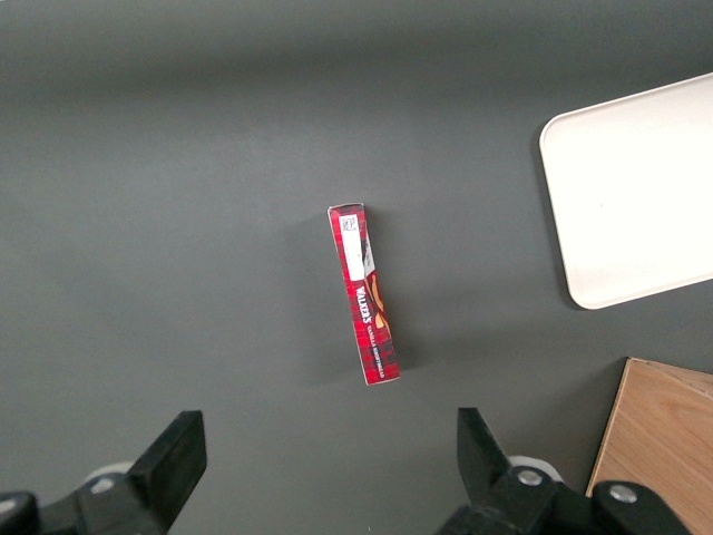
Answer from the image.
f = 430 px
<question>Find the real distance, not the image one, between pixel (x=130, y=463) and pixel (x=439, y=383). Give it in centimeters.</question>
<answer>46.5 centimeters</answer>
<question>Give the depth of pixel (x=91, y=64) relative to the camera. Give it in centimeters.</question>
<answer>55.1 centimeters</answer>
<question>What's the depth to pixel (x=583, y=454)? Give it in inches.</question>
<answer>24.8 inches</answer>
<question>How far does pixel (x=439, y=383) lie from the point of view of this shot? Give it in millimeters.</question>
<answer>613 millimeters</answer>
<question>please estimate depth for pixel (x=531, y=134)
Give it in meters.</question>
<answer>0.566 meters</answer>
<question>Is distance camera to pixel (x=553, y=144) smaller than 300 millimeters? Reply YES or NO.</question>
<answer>NO</answer>
